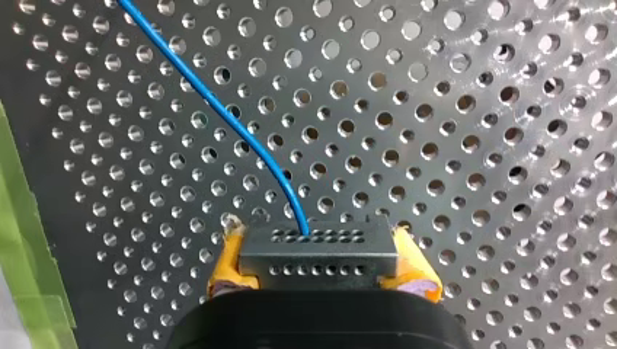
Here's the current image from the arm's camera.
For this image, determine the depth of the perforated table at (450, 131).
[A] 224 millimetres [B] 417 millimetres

A

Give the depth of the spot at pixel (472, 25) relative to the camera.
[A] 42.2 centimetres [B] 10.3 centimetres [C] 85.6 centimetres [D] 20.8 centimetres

D

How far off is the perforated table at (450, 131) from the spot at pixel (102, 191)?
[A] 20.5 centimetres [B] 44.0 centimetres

A

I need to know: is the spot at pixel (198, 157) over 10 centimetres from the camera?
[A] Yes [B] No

A

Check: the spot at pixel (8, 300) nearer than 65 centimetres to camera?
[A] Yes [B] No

A

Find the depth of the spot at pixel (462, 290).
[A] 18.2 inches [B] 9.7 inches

B

